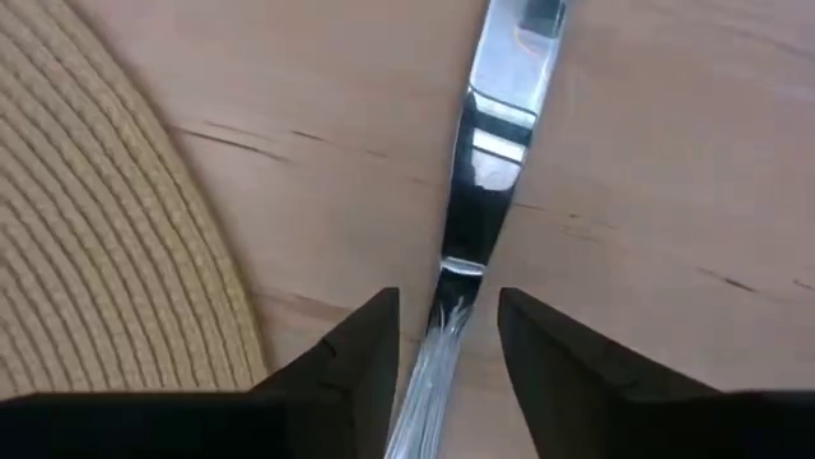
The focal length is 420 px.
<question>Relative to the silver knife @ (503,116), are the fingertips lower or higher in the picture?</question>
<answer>Lower.</answer>
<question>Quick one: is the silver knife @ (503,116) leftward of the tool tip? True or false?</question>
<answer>False.</answer>
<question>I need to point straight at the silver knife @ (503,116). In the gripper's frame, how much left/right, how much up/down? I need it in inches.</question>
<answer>0.5 to the right and 1.8 up</answer>
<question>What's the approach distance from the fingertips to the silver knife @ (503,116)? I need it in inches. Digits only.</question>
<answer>0.5</answer>
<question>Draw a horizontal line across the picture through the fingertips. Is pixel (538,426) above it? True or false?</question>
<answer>False.</answer>
